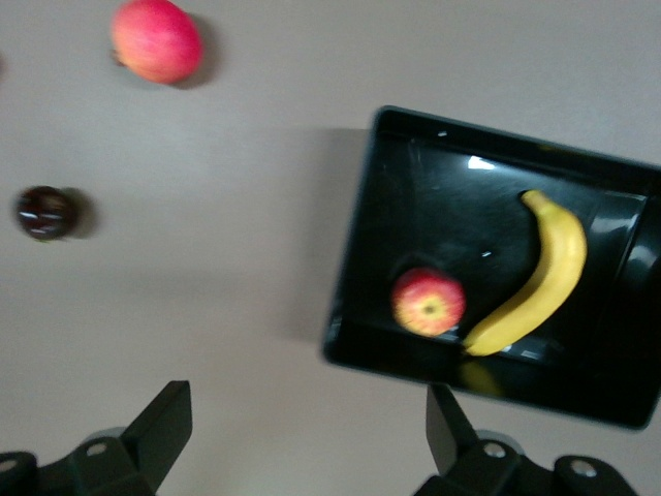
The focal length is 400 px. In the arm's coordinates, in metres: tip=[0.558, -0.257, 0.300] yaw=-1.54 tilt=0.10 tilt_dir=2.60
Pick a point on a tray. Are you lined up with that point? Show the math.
Tray: pixel (445, 186)
Going straight down, the gripper lands at: (339, 260)
Offset right in the image ≈ 0.119 m
Offset up in the image ≈ 0.083 m
Image right, in the arm's axes = (cos(yaw), sin(yaw)) = (cos(-1.54), sin(-1.54)) = (0.031, -1.000)
Image up, in the arm's axes = (-sin(yaw), cos(yaw)) = (1.000, 0.031)
Move = offset right × image right + offset up × image up = 0.119 × (0.031, -1.000) + 0.083 × (1.000, 0.031) = (0.087, -0.116) m
Goal = tip + move = (0.558, -0.257) + (0.087, -0.116) = (0.645, -0.373) m
Length of the move = √(0.087² + (-0.116)²) = 0.145 m
Lined up (within 0.02 m)? 0.145 ≥ 0.02, so no
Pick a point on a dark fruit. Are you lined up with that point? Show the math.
Dark fruit: pixel (44, 211)
Going straight down, the gripper lands at: (339, 260)
Offset right in the image ≈ -0.313 m
Offset up in the image ≈ 0.065 m
Image right, in the arm's axes = (cos(yaw), sin(yaw)) = (cos(-1.54), sin(-1.54)) = (0.031, -1.000)
Image up, in the arm's axes = (-sin(yaw), cos(yaw)) = (1.000, 0.031)
Move = offset right × image right + offset up × image up = -0.313 × (0.031, -1.000) + 0.065 × (1.000, 0.031) = (0.055, 0.315) m
Goal = tip + move = (0.558, -0.257) + (0.055, 0.315) = (0.613, 0.058) m
Length of the move = √(0.055² + 0.315²) = 0.320 m
Lined up (within 0.02 m)? 0.320 ≥ 0.02, so no
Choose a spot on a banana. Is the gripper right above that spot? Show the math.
Banana: pixel (546, 280)
Going straight down, the gripper lands at: (339, 260)
Offset right in the image ≈ 0.219 m
Offset up in the image ≈ -0.015 m
Image right, in the arm's axes = (cos(yaw), sin(yaw)) = (cos(-1.54), sin(-1.54)) = (0.031, -1.000)
Image up, in the arm's axes = (-sin(yaw), cos(yaw)) = (1.000, 0.031)
Move = offset right × image right + offset up × image up = 0.219 × (0.031, -1.000) + (-0.015) × (1.000, 0.031) = (-0.008, -0.219) m
Goal = tip + move = (0.558, -0.257) + (-0.008, -0.219) = (0.550, -0.476) m
Length of the move = √((-0.008)² + (-0.219)²) = 0.219 m
Lined up (within 0.02 m)? 0.219 ≥ 0.02, so no
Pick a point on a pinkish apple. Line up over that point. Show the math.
Pinkish apple: pixel (155, 40)
Going straight down, the gripper lands at: (339, 260)
Offset right in the image ≈ -0.164 m
Offset up in the image ≈ 0.221 m
Image right, in the arm's axes = (cos(yaw), sin(yaw)) = (cos(-1.54), sin(-1.54)) = (0.031, -1.000)
Image up, in the arm's axes = (-sin(yaw), cos(yaw)) = (1.000, 0.031)
Move = offset right × image right + offset up × image up = -0.164 × (0.031, -1.000) + 0.221 × (1.000, 0.031) = (0.216, 0.171) m
Goal = tip + move = (0.558, -0.257) + (0.216, 0.171) = (0.774, -0.086) m
Length of the move = √(0.216² + 0.171²) = 0.275 m
Lined up already (within 0.02 m)? 0.275 ≥ 0.02, so no
